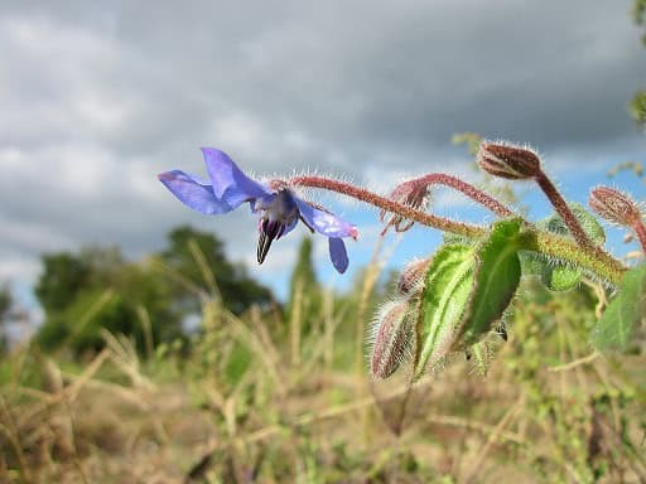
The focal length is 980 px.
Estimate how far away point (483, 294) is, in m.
0.112
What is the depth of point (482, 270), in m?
0.113
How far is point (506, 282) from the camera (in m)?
0.114
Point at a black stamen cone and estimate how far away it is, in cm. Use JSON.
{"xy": [268, 237], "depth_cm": 13.1}
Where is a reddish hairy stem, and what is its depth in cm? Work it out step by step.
Position in the image: (389, 204)
Edge pixels: (290, 179), (480, 235)
Span in the image = sqrt((480 - 290)**2 + (235 - 179)**2) = 198 px
Real span ~ 2.5 cm
Distance = focal length * real span / span in the image = 980 * 2.5 / 198 = 12.4 cm
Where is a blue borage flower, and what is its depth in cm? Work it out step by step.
Position in the image: (261, 203)
Edge pixels: (163, 173), (355, 238)
Span in the image = sqrt((355 - 163)**2 + (238 - 173)**2) = 203 px
Real span ~ 2.6 cm
Distance = focal length * real span / span in the image = 980 * 2.6 / 203 = 12.6 cm
